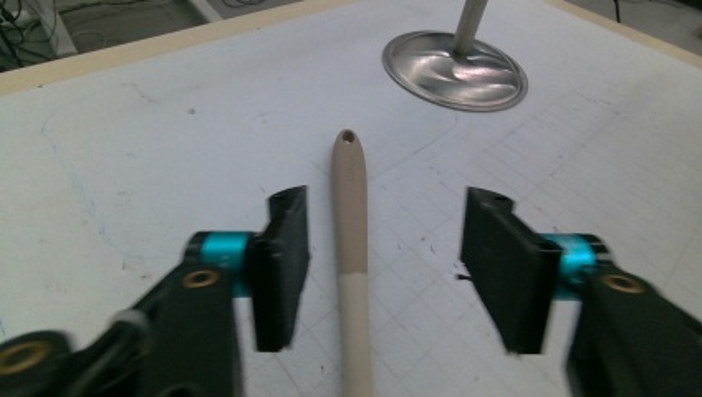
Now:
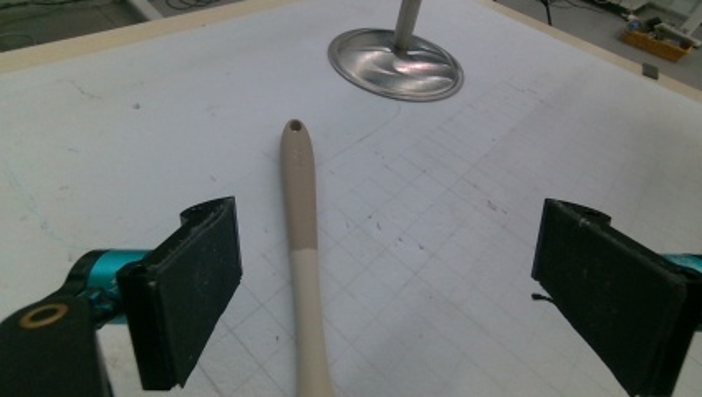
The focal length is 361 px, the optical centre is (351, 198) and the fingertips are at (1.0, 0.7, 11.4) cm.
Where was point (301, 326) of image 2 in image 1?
[347, 357]
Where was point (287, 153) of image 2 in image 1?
[338, 165]
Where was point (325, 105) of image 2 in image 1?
[378, 113]
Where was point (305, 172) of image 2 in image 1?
[356, 187]
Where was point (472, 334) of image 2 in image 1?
[535, 382]
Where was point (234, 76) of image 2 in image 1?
[287, 82]
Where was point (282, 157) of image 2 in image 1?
[333, 170]
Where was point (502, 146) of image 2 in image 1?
[570, 164]
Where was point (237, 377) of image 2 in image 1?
out of view
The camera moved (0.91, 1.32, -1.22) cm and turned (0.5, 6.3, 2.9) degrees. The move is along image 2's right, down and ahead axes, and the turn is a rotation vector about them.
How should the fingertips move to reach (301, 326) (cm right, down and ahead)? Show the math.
In image 1: (347, 357)
Lens distortion: small
Without the rotation = (347, 357) rotated by (-0.5, -6.3, -2.9) degrees = (315, 363)
Disparity in y = 363 - 326 = 37 px
Pixels from centre = 363 - 198 = 165 px
Depth = (focal length · move down - pixels from centre · move ahead) / disparity = (361 · 1.32 - 165 · (-1.22)) / 37 = (476.52 - (-201.3)) / 37 = 677.82 / 37 = 18.3 cm
Right of the camera = (x - centre x) · depth / focal length = (301 - 351) · 18.3 / 361 = -2.5 cm
Down from the camera = (y - centre y) · depth / focal length = (326 - 198) · 18.3 / 361 = 6.5 cm
From the fingertips = (right, down, depth) - fingertips = (-2.5, 6.5, 18.3) - (1.0, 0.7, 11.4) = (-3.5, 5.8, 6.9) cm
Between the fingers? no
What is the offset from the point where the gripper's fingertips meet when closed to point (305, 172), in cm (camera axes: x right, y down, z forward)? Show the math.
In image 1: (356, 187)
Lens distortion: small
Without the rotation = (356, 187) rotated by (-0.5, -6.3, -2.9) degrees = (316, 191)
Disparity in y = 191 - 172 = 19 px
Pixels from centre = 191 - 198 = -7 px
Depth = (focal length · move down - pixels from centre · move ahead) / disparity = (361 · 1.32 - (-7) · (-1.22)) / 19 = (476.52 - 8.54) / 19 = 467.98 / 19 = 24.6 cm
Right of the camera = (x - centre x) · depth / focal length = (305 - 351) · 24.6 / 361 = -3.1 cm
Down from the camera = (y - centre y) · depth / focal length = (172 - 198) · 24.6 / 361 = -1.8 cm
From the fingertips = (right, down, depth) - fingertips = (-3.1, -1.8, 24.6) - (1.0, 0.7, 11.4) = (-4.1, -2.5, 13.2) cm
Between the fingers? no
